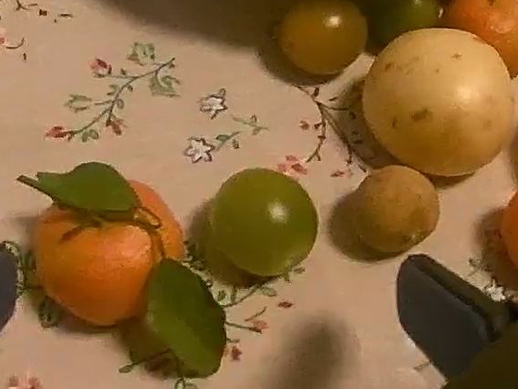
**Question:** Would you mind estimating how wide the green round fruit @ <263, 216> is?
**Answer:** 1.2 inches

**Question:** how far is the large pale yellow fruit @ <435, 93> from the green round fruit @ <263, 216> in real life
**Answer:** 2.6 inches

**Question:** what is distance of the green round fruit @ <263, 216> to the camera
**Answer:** 7.0 inches

